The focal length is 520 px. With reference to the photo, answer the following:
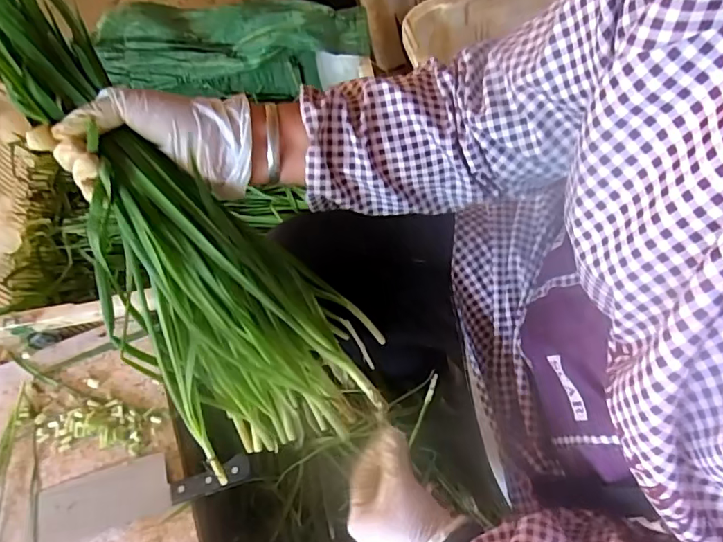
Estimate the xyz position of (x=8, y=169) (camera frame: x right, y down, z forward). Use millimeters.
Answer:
(-580, -165, 904)

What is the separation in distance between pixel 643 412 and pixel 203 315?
303mm

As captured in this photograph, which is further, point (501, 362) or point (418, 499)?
point (501, 362)

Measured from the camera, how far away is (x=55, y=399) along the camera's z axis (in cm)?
68.7

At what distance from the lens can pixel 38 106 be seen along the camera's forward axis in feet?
1.259

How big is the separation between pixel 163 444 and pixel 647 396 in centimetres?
56.9

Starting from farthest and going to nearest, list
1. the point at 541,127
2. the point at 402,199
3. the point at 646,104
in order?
the point at 402,199
the point at 541,127
the point at 646,104

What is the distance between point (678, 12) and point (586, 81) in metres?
0.093

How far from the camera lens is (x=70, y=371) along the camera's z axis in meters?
0.702

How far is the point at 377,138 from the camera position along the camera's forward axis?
0.424 m

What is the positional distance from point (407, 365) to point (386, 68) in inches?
34.09

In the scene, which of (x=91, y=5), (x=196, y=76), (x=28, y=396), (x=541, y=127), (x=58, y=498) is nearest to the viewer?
(x=541, y=127)

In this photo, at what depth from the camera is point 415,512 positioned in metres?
0.394

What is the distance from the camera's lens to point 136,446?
64.1cm

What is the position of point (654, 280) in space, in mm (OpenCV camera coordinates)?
(156, 5, 265)

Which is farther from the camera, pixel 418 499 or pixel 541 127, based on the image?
pixel 418 499

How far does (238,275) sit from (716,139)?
30.7 cm

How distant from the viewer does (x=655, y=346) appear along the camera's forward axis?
0.772 ft

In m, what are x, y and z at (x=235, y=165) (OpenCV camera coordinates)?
(-0.094, -0.079, 0.403)

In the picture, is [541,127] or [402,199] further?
[402,199]

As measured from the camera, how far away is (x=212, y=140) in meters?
0.396

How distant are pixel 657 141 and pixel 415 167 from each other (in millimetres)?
211

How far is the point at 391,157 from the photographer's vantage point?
1.412 feet
